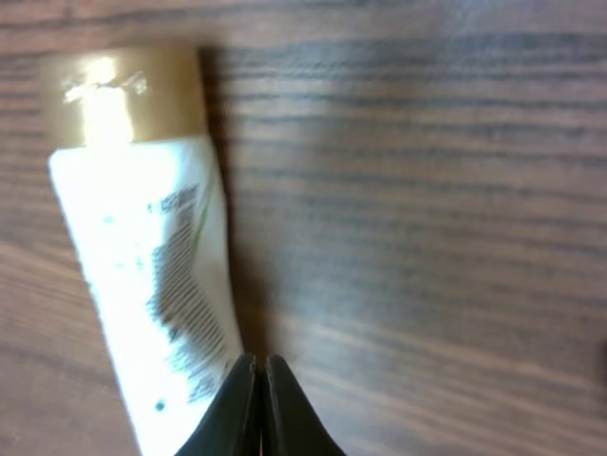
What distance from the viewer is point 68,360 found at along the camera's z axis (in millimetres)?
211

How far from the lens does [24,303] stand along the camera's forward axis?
198 millimetres

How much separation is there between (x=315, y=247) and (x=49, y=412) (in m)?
0.205

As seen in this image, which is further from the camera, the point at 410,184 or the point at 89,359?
the point at 89,359

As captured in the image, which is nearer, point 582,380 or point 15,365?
point 582,380

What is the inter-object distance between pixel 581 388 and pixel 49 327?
24.1 centimetres

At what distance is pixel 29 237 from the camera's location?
180 mm

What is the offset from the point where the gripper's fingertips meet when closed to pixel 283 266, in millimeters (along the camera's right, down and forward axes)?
(2, -19, 70)

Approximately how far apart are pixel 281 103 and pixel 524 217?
8.9cm

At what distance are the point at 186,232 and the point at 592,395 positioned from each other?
164mm

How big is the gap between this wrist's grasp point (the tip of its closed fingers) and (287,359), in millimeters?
93

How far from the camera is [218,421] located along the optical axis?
6.3cm

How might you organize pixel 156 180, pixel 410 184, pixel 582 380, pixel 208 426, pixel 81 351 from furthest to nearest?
pixel 81 351
pixel 582 380
pixel 410 184
pixel 156 180
pixel 208 426

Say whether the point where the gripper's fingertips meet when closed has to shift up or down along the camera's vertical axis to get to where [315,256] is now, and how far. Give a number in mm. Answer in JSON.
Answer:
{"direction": "up", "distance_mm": 23}

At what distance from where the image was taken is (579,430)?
0.175 metres

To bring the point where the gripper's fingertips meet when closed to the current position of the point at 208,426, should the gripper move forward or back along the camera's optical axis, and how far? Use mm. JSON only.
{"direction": "back", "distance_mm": 33}

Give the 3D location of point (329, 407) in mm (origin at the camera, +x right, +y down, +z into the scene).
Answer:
(11, 83, 192)

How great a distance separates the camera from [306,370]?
185 mm

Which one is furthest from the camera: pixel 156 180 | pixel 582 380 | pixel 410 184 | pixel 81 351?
pixel 81 351

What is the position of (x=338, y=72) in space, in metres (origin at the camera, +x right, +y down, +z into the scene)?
(0.011, -0.049, 0.132)

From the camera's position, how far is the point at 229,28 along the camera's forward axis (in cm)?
13.1

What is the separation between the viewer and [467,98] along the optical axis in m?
0.130

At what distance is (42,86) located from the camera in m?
0.143

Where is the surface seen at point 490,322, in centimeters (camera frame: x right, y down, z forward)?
(6.9, 3.5, 16.1)

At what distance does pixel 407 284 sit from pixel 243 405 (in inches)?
4.09

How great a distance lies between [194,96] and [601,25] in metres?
0.116

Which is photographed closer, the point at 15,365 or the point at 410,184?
the point at 410,184
